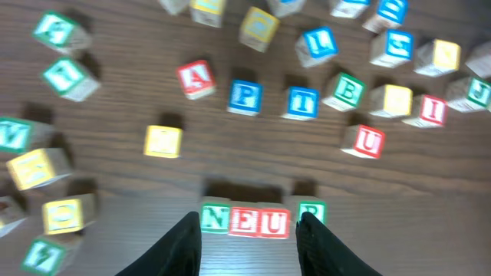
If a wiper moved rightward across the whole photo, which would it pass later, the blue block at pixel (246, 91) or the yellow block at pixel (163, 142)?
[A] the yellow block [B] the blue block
[B]

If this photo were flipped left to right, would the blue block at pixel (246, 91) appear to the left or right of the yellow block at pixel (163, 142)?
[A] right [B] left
[B]

